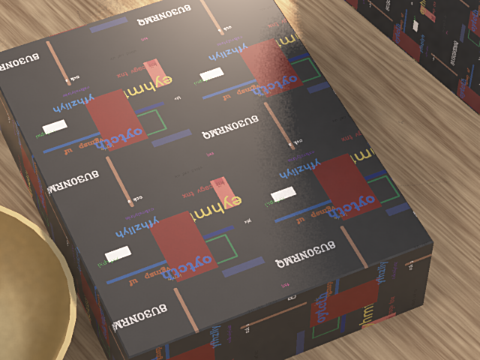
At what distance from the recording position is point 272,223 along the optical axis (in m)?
0.77

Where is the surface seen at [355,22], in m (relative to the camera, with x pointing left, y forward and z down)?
(-0.071, 0.933, -0.097)

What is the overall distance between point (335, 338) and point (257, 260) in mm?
70

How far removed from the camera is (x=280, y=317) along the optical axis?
0.75 metres

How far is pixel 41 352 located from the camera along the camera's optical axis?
0.77 m

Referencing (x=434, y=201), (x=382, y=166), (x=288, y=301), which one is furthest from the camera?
(x=434, y=201)

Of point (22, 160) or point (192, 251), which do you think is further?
point (22, 160)

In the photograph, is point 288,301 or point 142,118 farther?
point 142,118

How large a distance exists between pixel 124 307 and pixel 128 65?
0.520 ft

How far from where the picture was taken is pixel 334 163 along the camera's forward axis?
0.79 metres

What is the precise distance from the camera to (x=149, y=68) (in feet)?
2.72

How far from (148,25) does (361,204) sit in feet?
0.56

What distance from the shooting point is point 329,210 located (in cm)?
77.0

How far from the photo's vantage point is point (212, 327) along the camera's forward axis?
0.73m

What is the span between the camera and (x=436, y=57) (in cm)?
89.1

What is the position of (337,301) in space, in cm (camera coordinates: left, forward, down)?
(-4.9, 76.1, 6.1)

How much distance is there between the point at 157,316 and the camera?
730 mm

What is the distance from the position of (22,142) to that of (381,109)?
0.22m

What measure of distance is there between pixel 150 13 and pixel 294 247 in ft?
0.59

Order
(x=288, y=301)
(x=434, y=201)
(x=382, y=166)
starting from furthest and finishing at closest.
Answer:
(x=434, y=201) → (x=382, y=166) → (x=288, y=301)

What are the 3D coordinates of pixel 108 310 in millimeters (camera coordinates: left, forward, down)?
(64, 732, 63)

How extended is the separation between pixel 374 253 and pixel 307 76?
12.2cm
